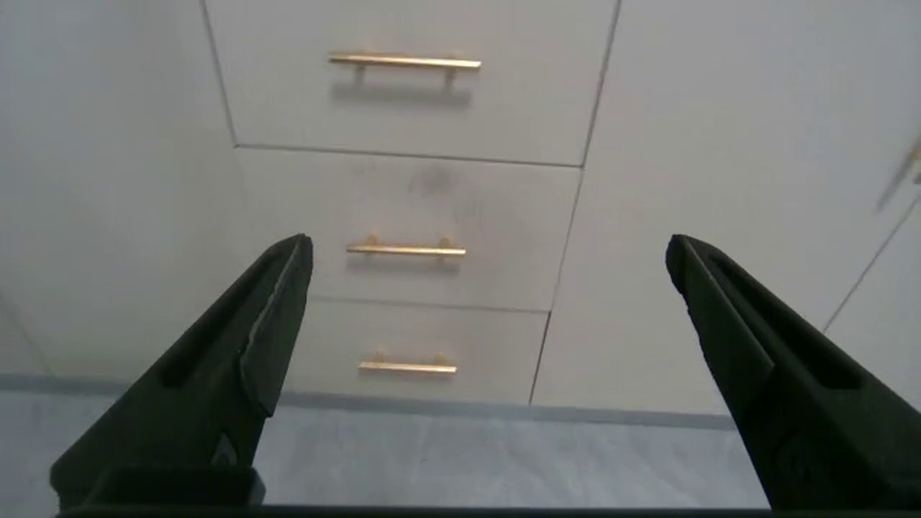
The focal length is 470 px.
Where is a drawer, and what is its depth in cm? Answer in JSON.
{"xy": [500, 112], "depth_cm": 49.3}
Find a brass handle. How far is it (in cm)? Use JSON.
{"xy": [446, 251], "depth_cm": 58.0}
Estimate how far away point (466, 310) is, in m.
0.649
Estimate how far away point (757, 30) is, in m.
0.438
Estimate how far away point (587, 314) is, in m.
0.645
